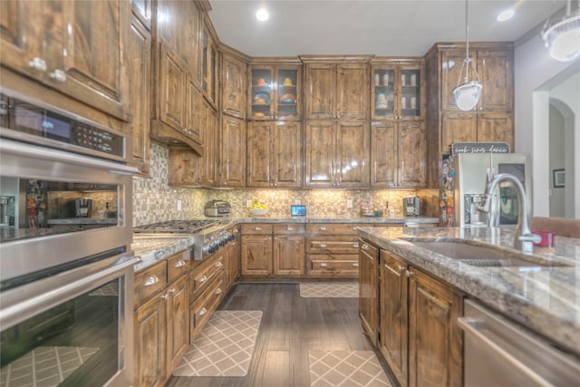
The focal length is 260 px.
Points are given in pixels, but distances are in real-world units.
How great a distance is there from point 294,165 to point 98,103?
10.5 feet

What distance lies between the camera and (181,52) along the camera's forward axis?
2277mm

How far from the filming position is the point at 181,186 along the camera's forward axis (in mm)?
2912

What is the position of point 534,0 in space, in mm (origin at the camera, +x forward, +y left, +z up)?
(2793, -2648, 2093)

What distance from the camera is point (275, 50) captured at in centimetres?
379

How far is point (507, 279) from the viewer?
0.78 m

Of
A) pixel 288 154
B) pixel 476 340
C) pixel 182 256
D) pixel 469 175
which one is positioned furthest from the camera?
pixel 288 154

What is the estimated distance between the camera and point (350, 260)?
3.71 meters

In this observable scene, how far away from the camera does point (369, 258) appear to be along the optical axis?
2104 millimetres

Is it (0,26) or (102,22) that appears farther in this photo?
(102,22)

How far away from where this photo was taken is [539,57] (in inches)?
127

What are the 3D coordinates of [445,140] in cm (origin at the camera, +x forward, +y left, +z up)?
(365, -220, 76)

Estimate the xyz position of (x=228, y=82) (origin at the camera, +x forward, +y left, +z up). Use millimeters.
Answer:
(3795, 901, 1629)

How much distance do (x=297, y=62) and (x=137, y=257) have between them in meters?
3.80

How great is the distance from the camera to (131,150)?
1089mm

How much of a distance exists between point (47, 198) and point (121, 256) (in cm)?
35

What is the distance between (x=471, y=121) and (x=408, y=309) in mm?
3391

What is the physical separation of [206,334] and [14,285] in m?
2.00

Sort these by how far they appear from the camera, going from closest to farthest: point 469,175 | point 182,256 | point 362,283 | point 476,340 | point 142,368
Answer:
point 476,340
point 142,368
point 182,256
point 362,283
point 469,175

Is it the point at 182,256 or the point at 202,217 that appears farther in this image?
the point at 202,217

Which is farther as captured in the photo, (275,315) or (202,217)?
(202,217)

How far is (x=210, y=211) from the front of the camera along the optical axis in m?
3.76

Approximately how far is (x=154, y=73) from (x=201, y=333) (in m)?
2.21
